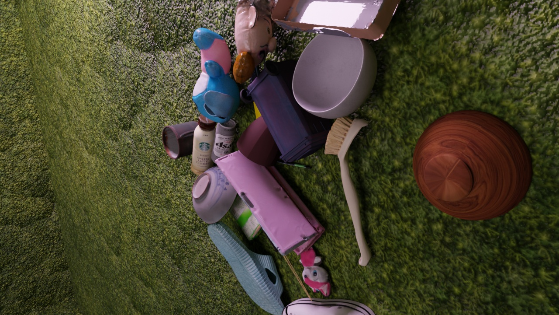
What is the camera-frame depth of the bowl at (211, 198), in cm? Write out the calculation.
Edge pixels: (197, 176), (224, 215)
Real size across the view ≈ 10.8 cm
Size in the image = √((224 − 197)² + (215 − 176)²) = 47 px
Focal length ≈ 400 px
Depth = focal length × real size ÷ size in the image = 400 × 10.8 ÷ 47 = 91.9 cm
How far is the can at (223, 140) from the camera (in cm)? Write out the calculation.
Edge pixels: (232, 119), (212, 161)
Real size across the view ≈ 10.6 cm
Size in the image = √((232 − 212)² + (161 − 119)²) = 47 px
Depth = focal length × real size ÷ size in the image = 400 × 10.6 ÷ 47 = 90.2 cm
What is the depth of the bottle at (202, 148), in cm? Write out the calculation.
Edge pixels: (202, 115), (197, 175)
Real size across the view ≈ 14.4 cm
Size in the image = √((202 − 197)² + (175 − 115)²) = 60 px
Depth = focal length × real size ÷ size in the image = 400 × 14.4 ÷ 60 = 96.0 cm
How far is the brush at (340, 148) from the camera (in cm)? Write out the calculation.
Edge pixels: (355, 119), (359, 264)
Real size across the view ≈ 24.1 cm
Size in the image = √((359 − 355)² + (264 − 119)²) = 145 px
Depth = focal length × real size ÷ size in the image = 400 × 24.1 ÷ 145 = 66.5 cm
